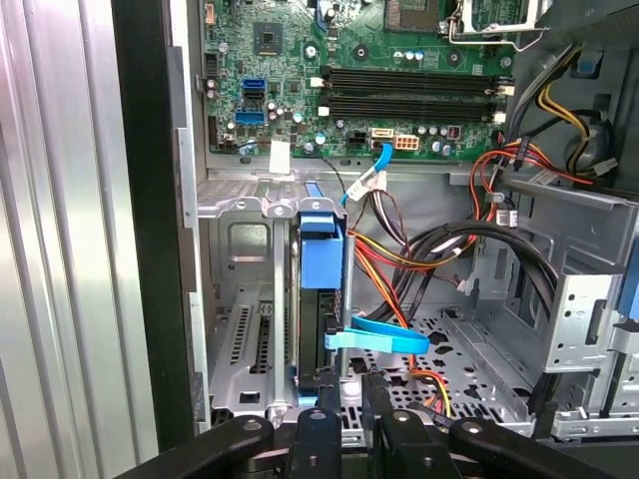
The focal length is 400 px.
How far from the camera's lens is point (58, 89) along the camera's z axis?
6.26 inches

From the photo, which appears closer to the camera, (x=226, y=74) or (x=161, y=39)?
(x=161, y=39)

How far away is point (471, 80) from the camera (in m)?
0.322

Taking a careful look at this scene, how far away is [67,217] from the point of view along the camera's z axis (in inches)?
6.79

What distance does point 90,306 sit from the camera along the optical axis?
0.185 meters

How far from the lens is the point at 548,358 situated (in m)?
0.230

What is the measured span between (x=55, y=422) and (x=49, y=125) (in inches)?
5.85

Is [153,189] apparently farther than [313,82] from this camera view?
No

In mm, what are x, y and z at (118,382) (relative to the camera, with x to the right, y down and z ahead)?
(-102, 70, 198)

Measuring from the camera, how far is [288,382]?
0.234m

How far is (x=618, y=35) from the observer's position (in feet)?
0.940

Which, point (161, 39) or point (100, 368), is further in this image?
point (100, 368)

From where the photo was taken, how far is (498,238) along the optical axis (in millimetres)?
290

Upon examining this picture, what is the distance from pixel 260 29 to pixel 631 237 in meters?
0.285

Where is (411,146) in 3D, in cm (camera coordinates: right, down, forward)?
(7.7, -8.1, 32.7)

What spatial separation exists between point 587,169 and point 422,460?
36.0 cm

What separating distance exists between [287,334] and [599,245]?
0.194 metres

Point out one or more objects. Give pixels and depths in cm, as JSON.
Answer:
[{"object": "disk", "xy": [321, 310], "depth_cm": 22.0}]
